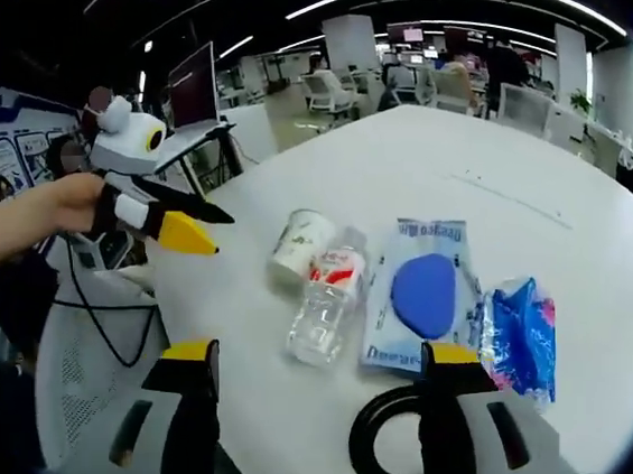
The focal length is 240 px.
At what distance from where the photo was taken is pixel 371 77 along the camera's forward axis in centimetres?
279.0

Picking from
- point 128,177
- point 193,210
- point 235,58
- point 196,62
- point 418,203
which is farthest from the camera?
point 235,58

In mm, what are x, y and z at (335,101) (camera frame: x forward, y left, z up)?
(2657, -242, 1730)

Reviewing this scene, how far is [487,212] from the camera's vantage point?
1.055ft

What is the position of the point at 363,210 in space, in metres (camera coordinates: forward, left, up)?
(0.384, -0.078, 0.044)

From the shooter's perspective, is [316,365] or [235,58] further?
[235,58]

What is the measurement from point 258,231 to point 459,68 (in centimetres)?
238.1

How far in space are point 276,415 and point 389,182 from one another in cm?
42.2

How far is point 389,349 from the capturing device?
0.195 m

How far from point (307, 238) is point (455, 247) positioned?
0.625ft

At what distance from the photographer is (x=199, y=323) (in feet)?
0.890

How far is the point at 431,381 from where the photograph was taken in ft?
0.203

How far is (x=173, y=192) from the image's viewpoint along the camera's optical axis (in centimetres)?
22.8

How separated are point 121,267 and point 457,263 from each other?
5.025 feet

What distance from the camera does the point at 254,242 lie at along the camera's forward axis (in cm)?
37.4

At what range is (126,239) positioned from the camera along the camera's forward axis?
3.711 ft

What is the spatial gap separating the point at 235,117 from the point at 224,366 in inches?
77.33

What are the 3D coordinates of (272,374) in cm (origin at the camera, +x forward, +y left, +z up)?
(20.9, 4.5, -14.1)

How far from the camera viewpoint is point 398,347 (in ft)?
0.647

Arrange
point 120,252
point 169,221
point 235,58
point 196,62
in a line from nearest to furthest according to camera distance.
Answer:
point 169,221 → point 196,62 → point 120,252 → point 235,58

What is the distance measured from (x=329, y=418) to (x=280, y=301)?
15.0cm

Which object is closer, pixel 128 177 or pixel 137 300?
pixel 128 177

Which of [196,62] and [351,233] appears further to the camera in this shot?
[196,62]
